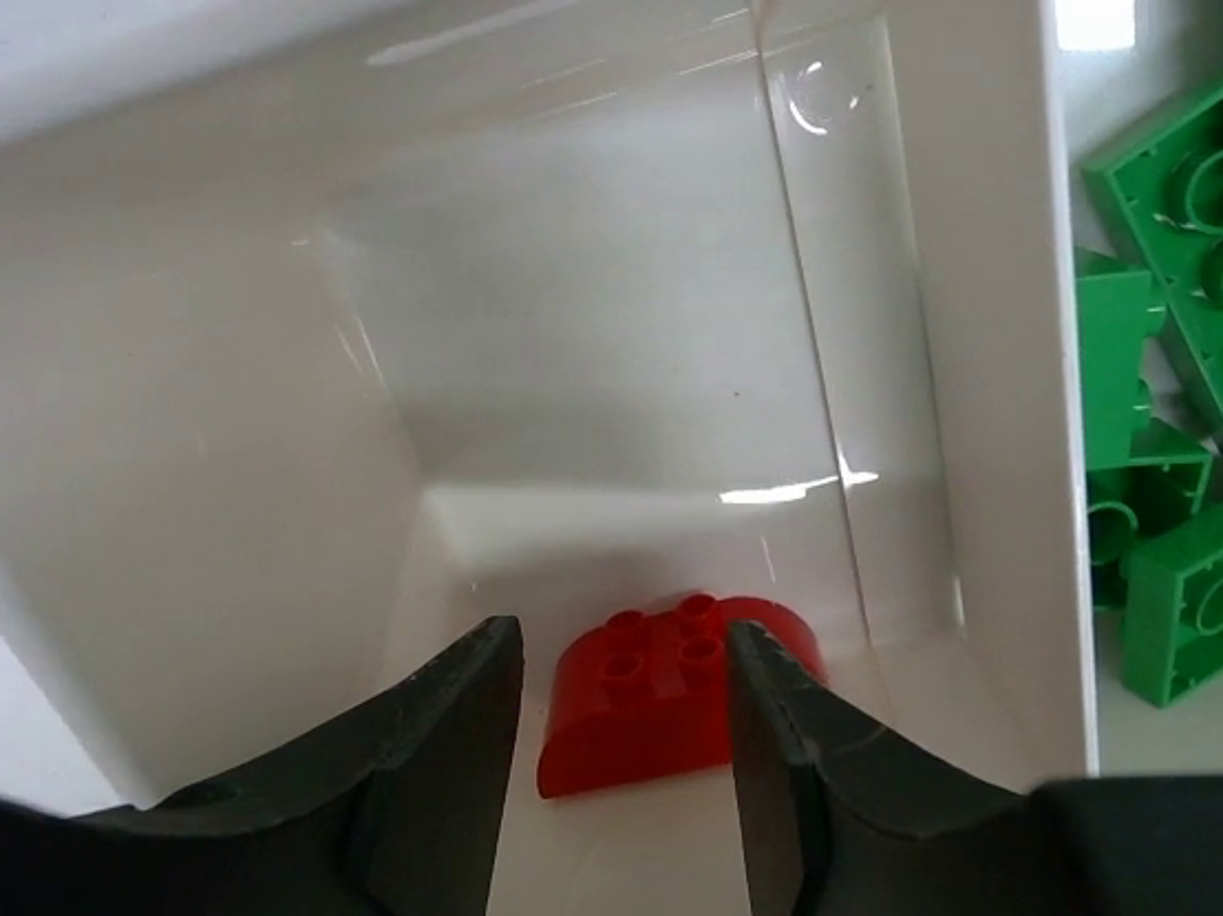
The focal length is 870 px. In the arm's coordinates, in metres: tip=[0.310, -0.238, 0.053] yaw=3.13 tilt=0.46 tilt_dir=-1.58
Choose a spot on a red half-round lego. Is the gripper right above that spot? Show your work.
Red half-round lego: at (641, 683)
Spot straight below the gripper: (640, 540)
Gap right in the picture ≈ 0.000 m
Gap up in the picture ≈ -0.019 m
Picture right, in the arm's axes = (cos(yaw), sin(yaw)) = (cos(3.13), sin(3.13)) = (-1.000, 0.012)
Picture up, in the arm's axes = (-sin(yaw), cos(yaw)) = (-0.012, -1.000)
Move = gap right × picture right + gap up × picture up = 0.000 × (-1.000, 0.012) + (-0.019) × (-0.012, -1.000) = (0.000, 0.019) m
Target = tip + move = (0.310, -0.238) + (0.000, 0.019) = (0.310, -0.219) m
Distance to move = √(0.000² + 0.019²) = 0.019 m
Lined up (within 0.02 m)? 0.019 < 0.02, so yes
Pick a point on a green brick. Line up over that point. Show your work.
Green brick: at (1219, 586)
Spot straight below the gripper: (640, 540)
Gap right in the picture ≈ 0.104 m
Gap up in the picture ≈ 0.005 m (measured parallel to the ground, though from here the point appears below the landing spot)
Picture right, in the arm's axes = (cos(yaw), sin(yaw)) = (cos(3.13), sin(3.13)) = (-1.000, 0.012)
Picture up, in the arm's axes = (-sin(yaw), cos(yaw)) = (-0.012, -1.000)
Move = gap right × picture right + gap up × picture up = 0.104 × (-1.000, 0.012) + 0.005 × (-0.012, -1.000) = (-0.104, -0.004) m
Target = tip + move = (0.310, -0.238) + (-0.104, -0.004) = (0.206, -0.242) m
Distance to move = √((-0.104)² + (-0.004)²) = 0.104 m
Lined up before the move (within 0.02 m)? 0.104 ≥ 0.02, so no
